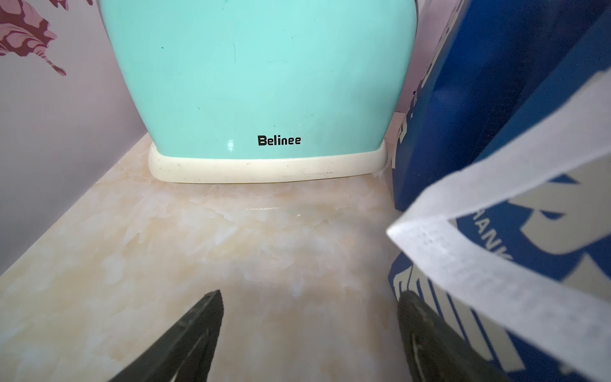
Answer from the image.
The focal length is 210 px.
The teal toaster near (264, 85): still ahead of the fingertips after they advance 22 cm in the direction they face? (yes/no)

No.

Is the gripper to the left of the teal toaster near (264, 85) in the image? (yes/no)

No.

